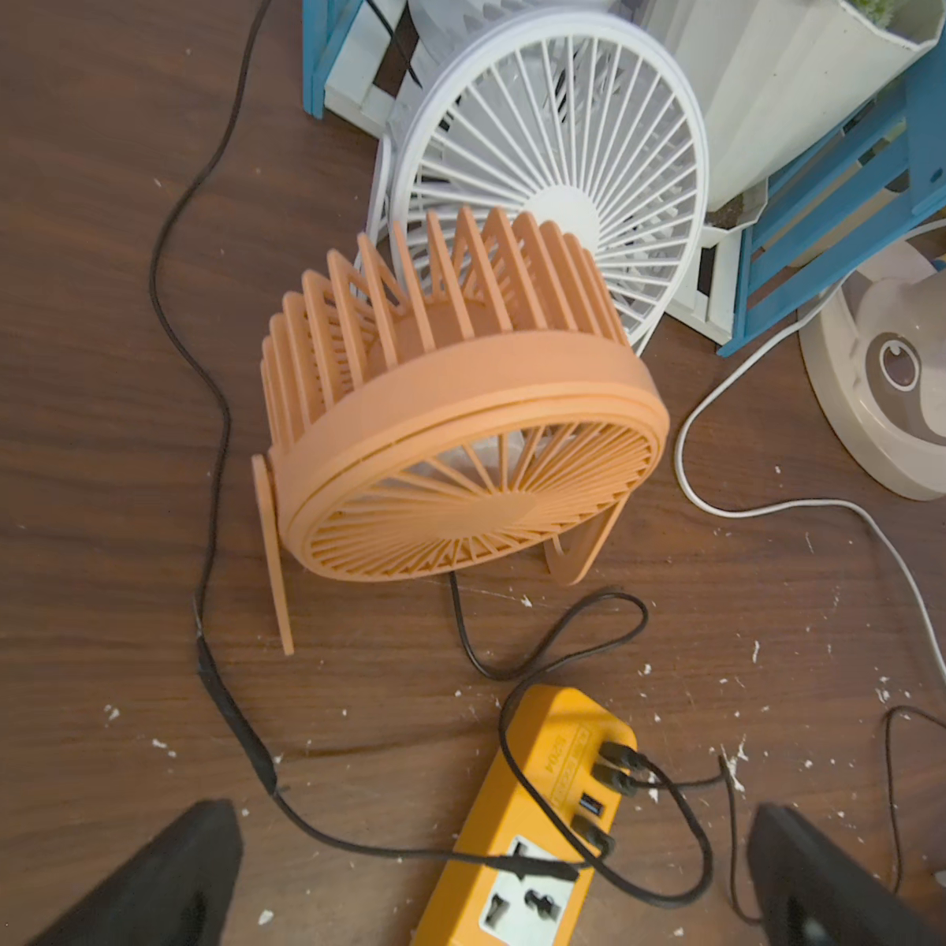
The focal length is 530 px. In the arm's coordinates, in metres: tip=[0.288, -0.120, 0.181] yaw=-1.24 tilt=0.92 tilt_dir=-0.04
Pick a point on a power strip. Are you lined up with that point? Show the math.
Power strip: at (538, 738)
Where the gripper would land if lowered straight down: (332, 753)
Offset right in the picture ≈ 0.084 m
Offset up in the picture ≈ 0.005 m
Picture right, in the arm's axes = (cos(yaw), sin(yaw)) = (cos(-1.24), sin(-1.24)) = (0.325, -0.946)
Picture up, in the arm's axes = (-sin(yaw), cos(yaw)) = (0.946, 0.325)
Move = offset right · picture right + offset up · picture up = 0.084 · (0.325, -0.946) + 0.005 · (0.946, 0.325) = (0.032, -0.078) m
New position = tip + move = (0.288, -0.120) + (0.032, -0.078) = (0.320, -0.198) m
Length of the move = √(0.032² + (-0.078)²) = 0.084 m
Lined up (within 0.02 m)? 0.084 ≥ 0.02, so no
